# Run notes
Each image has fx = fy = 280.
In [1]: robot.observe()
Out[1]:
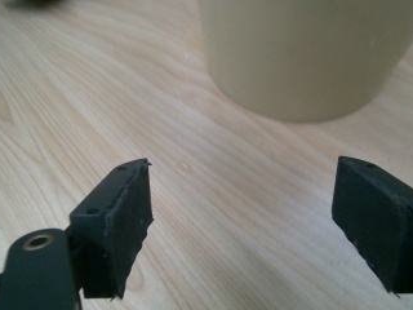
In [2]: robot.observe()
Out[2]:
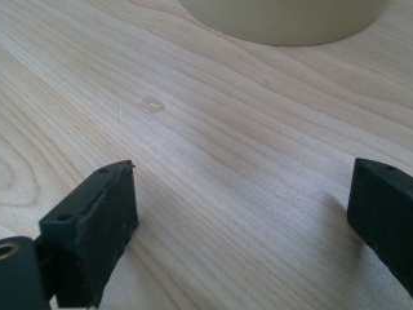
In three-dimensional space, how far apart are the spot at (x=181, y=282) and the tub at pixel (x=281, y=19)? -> 12.2 centimetres.
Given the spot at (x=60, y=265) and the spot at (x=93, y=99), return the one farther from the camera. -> The spot at (x=93, y=99).
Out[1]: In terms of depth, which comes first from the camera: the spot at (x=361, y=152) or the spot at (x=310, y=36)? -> The spot at (x=310, y=36).
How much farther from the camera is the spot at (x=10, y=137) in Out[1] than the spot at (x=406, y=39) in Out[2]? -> 5.2 centimetres.
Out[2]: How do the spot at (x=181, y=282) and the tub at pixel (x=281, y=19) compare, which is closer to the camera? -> The spot at (x=181, y=282).
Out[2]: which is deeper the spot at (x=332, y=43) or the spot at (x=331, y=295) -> The spot at (x=332, y=43).
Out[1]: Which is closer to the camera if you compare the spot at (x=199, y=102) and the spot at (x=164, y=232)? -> The spot at (x=164, y=232).
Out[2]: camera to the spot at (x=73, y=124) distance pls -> 12.4 centimetres.
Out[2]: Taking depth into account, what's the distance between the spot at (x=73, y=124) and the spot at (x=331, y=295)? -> 11.9 centimetres.
